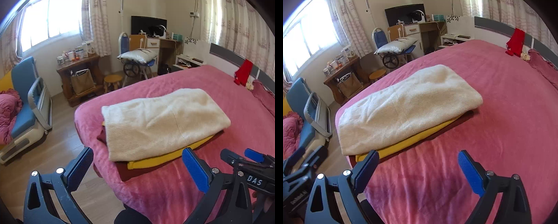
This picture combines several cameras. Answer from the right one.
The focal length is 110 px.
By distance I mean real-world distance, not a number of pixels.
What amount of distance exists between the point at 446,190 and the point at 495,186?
19.6cm

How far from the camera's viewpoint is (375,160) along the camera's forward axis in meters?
0.103

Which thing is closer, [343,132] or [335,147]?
[343,132]

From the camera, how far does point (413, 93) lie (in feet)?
0.998

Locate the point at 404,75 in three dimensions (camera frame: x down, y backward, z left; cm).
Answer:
(-24.7, -54.6, 7.5)

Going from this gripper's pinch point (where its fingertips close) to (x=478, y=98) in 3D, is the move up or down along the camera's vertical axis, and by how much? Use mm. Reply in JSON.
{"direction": "up", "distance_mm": 97}

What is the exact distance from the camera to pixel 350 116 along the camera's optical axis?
30.6 centimetres

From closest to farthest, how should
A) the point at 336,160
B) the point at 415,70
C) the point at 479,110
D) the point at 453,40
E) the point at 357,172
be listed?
the point at 357,172 → the point at 479,110 → the point at 415,70 → the point at 336,160 → the point at 453,40

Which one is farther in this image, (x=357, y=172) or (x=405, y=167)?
(x=405, y=167)

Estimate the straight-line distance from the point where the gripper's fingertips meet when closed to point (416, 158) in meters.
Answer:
0.156

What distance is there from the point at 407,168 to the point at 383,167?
7.1cm

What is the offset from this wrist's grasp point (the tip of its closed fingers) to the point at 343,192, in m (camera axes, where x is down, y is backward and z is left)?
(0.013, 0.083, 0.053)

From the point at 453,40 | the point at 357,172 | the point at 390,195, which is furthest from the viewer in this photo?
the point at 453,40

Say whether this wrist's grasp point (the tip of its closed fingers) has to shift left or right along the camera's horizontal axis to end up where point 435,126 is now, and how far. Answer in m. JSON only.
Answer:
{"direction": "right", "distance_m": 0.045}

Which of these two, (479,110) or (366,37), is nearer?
(479,110)

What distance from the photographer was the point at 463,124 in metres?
0.302

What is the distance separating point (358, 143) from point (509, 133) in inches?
18.41

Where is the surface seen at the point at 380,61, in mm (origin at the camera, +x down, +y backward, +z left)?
(-1049, -1615, 692)

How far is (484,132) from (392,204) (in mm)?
326

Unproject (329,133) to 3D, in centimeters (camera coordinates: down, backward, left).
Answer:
(16.4, -94.0, 108.1)

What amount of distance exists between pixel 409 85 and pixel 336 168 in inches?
41.74

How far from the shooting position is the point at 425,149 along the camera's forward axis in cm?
28.1

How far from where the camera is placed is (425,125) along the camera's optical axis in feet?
0.901

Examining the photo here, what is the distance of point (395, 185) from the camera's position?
0.764 ft

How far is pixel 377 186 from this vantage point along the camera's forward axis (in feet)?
0.769

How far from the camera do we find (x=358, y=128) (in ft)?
0.931

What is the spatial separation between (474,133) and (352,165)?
1.265ft
